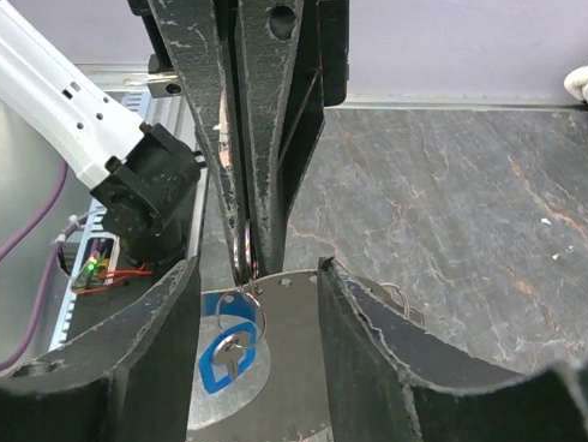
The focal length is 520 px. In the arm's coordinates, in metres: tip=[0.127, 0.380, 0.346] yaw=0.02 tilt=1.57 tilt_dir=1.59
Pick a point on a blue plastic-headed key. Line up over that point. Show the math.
Blue plastic-headed key: at (228, 356)
Going straight down, the gripper lands at: (258, 283)
Gap right in the image ~ -0.009 m
Gap up in the image ~ -0.014 m
Image right, in the arm's axes = (cos(yaw), sin(yaw)) = (cos(0.02), sin(0.02)) = (1.000, 0.020)
Image up, in the arm's axes = (-sin(yaw), cos(yaw)) = (-0.020, 1.000)
Move = gap right * image right + gap up * image up = -0.009 * (1.000, 0.020) + (-0.014) * (-0.020, 1.000) = (-0.009, -0.014) m
Goal = tip + move = (0.127, 0.380) + (-0.009, -0.014) = (0.118, 0.366) m
Distance to move = sqrt((-0.009)**2 + (-0.014)**2) = 0.017 m
Lined up already (within 0.02 m)? 0.017 < 0.02, so yes
